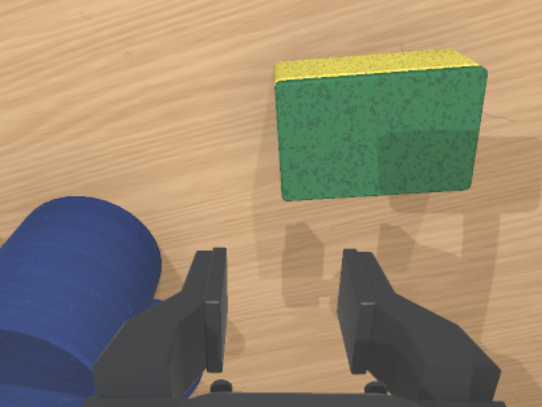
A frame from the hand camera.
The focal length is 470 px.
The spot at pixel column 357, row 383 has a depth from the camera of 0.344 metres.
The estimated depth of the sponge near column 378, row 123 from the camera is 0.204 metres.
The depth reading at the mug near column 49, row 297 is 0.197 metres.
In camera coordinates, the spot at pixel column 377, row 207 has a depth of 0.271 metres.
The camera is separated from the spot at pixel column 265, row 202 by 0.269 metres.
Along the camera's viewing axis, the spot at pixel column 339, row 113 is 0.202 metres out.
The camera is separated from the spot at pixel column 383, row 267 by 0.292 metres.
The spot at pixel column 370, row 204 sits 0.271 metres from the camera.
